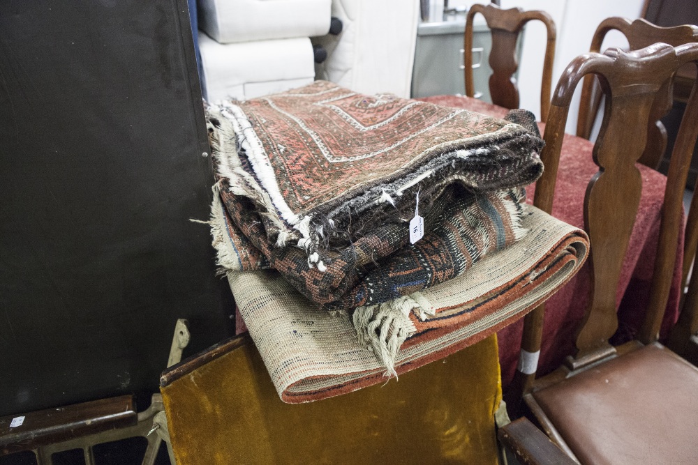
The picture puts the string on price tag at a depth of 36.9 inches.
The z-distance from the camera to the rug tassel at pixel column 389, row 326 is 35.7 inches.
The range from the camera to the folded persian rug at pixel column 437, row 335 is 38.7 inches.
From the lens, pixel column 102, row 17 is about 37.2 inches away.
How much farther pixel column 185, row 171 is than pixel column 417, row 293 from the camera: 6.1 inches.
